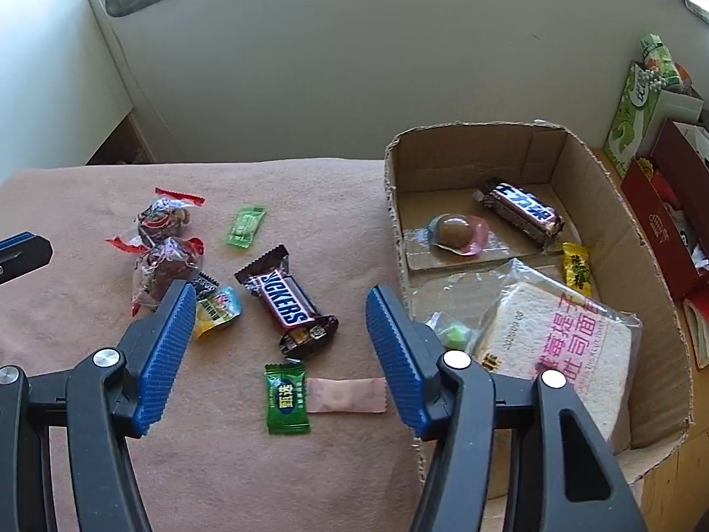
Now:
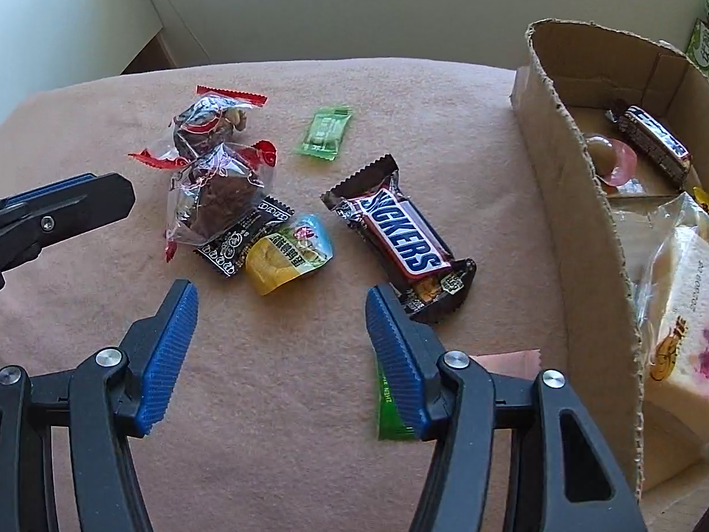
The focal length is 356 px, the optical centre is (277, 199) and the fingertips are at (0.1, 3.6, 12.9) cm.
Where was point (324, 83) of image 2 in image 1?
[249, 185]
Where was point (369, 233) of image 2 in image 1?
[263, 299]
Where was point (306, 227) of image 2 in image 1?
[223, 295]
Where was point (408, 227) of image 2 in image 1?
[287, 295]
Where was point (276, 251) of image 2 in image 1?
[203, 310]
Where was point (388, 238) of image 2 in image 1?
[273, 302]
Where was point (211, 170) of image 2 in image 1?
[161, 256]
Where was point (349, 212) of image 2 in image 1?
[251, 285]
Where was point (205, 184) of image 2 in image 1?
[158, 266]
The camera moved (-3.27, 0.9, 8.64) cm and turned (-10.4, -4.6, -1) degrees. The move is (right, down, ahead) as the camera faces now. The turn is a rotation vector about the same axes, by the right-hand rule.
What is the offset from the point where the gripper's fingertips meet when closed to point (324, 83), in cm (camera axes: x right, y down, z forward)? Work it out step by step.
In image 1: (249, 185)
Lens distortion: small
Corrected for the turn = (249, 185) rotated by (10.4, 4.6, 1) degrees = (278, 119)
Disparity in x = 278 − 324 = -46 px
Pixels from centre = 278 − 277 = 1 px
Depth = (focal length × move right − pixels from centre × move ahead) ÷ disparity = (356 × (-3.27) − 1 × 8.64) ÷ (-46) = (-1164.12 − 8.64) ÷ (-46) = -1172.76 ÷ (-46) = 25.5 cm
Right of the camera ≈ 3.5 cm
Down from the camera ≈ -8.6 cm
Offset = (right, down, depth) − fingertips = (3.5, -8.6, 25.5) − (0.1, 3.6, 12.9) = (3.4, -12.2, 12.6) cm
If I closed now, would that point be between the fingertips? no
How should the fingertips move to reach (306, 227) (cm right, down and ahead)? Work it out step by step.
In image 1: (223, 295)
Lens distortion: small
Corrected for the turn = (223, 295) rotated by (10.4, 4.6, 1) degrees = (252, 227)
Disparity in x = 252 − 306 = -54 px
Pixels from centre = 252 − 277 = -25 px
Depth = (focal length × move right − pixels from centre × move ahead) ÷ disparity = (356 × (-3.27) − (-25) × 8.64) ÷ (-54) = (-1164.12 − (-216)) ÷ (-54) = -948.12 ÷ (-54) = 17.6 cm
Right of the camera = (x − centre x) × depth ÷ focal length = (306 − 277) × 17.6 ÷ 356 = 1.4 cm
Down from the camera = (y − centre y) × depth ÷ focal length = (227 − 199) × 17.6 ÷ 356 = 1.4 cm
Offset = (right, down, depth) − fingertips = (1.4, 1.4, 17.6) − (0.1, 3.6, 12.9) = (1.3, -2.2, 4.7) cm
If I closed now, would that point be between the fingertips? no
